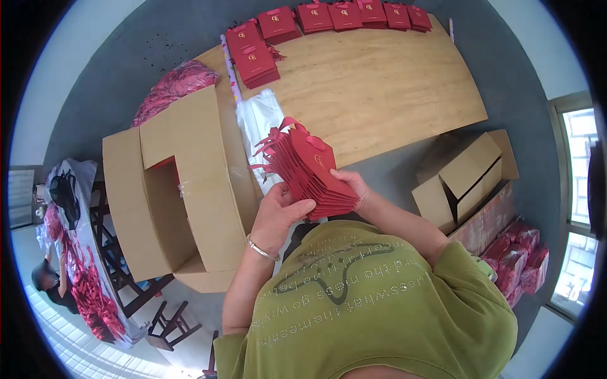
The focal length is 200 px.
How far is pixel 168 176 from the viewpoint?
57.6cm

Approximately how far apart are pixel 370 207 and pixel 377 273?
0.203m

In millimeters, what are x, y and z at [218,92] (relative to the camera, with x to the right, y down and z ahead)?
(-393, -438, 710)

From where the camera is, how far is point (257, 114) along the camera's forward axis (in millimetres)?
718

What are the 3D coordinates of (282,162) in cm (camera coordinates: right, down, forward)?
(-4.4, -5.0, 33.0)

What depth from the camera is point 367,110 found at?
742 mm

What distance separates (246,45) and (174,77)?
0.351m

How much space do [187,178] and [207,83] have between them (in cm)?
43.6

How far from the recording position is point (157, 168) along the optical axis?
1.772 ft

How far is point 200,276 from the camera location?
0.549 metres

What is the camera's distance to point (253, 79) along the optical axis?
66.3 cm

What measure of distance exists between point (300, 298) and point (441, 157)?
4.817 feet

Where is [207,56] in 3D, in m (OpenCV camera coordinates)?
(-0.527, -0.710, 0.737)

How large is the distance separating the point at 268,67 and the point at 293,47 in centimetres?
19.1

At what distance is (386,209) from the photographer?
1.224ft

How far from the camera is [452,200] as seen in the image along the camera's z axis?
2.688 feet

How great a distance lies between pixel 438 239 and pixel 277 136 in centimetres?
36.8

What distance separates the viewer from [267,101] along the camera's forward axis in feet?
2.315
